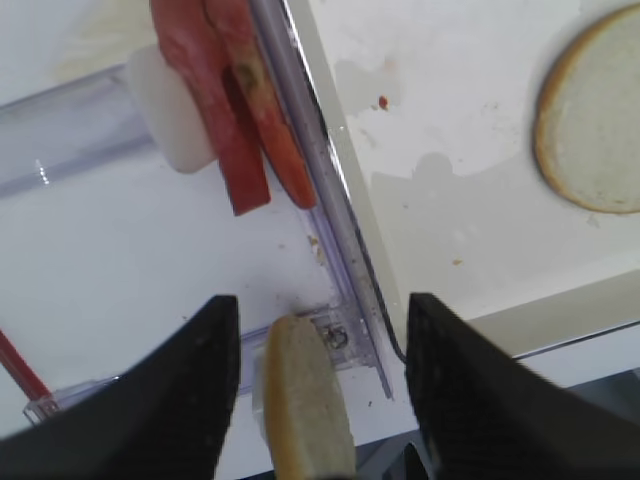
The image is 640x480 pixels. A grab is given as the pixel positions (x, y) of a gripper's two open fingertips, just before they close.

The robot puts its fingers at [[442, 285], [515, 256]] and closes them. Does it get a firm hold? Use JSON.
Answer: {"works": false, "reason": "misses"}

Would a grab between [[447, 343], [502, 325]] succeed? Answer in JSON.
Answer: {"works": false, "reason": "misses"}

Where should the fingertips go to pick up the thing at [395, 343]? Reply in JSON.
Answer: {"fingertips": [[364, 333], [420, 316]]}

